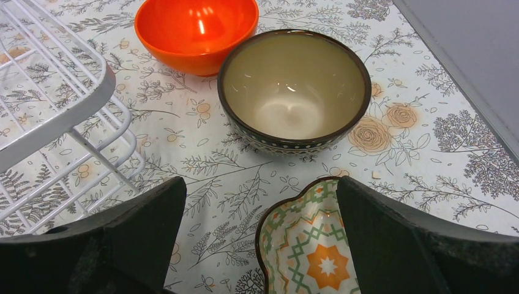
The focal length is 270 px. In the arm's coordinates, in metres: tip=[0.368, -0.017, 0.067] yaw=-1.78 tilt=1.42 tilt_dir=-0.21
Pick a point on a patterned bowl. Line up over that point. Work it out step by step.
Patterned bowl: pixel (303, 254)
Where the gripper would land: (262, 216)
Gap right in the picture ≈ 0.029 m
Gap up in the picture ≈ -0.030 m
Picture right, in the arm's axes = (cos(yaw), sin(yaw)) = (cos(-1.78), sin(-1.78)) = (-0.208, -0.978)
Picture up, in the arm's axes = (-sin(yaw), cos(yaw)) = (0.978, -0.208)
Move = gap right × picture right + gap up × picture up = 0.029 × (-0.208, -0.978) + (-0.030) × (0.978, -0.208) = (-0.035, -0.022) m
New position = tip + move = (0.368, -0.017) + (-0.035, -0.022) = (0.333, -0.039) m
Length of the move = √((-0.035)² + (-0.022)²) = 0.041 m
Already lined up (within 0.02 m)? 0.041 ≥ 0.02, so no
